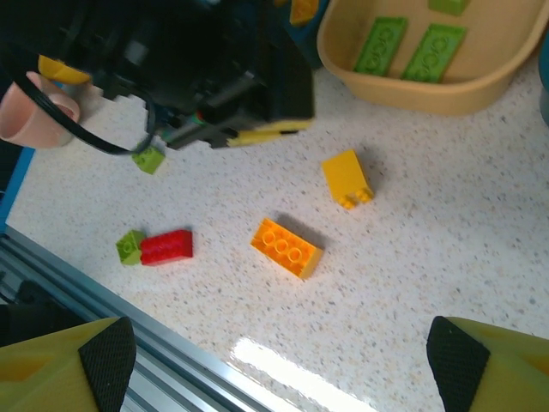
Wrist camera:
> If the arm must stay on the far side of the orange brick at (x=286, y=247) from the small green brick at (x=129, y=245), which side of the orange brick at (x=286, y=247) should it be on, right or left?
Right.
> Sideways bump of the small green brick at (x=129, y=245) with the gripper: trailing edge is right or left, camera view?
Right.
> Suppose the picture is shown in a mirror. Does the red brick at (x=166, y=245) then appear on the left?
No.
